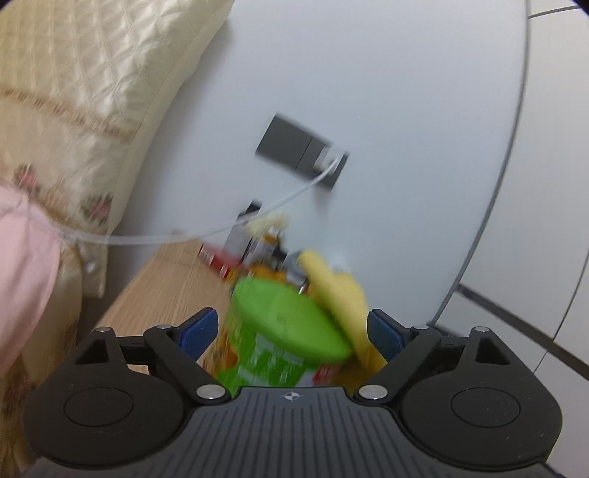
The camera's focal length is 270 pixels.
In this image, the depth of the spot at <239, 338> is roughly 14.8 cm.
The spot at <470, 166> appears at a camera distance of 60.2 cm.
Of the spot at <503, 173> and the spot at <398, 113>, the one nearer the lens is the spot at <398, 113>.
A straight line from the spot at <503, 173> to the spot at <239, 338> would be 86.4 cm long.
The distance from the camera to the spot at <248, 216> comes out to 49.2 cm.
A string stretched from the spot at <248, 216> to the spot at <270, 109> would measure 21.1 cm.
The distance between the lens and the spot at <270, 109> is 47.6 cm.
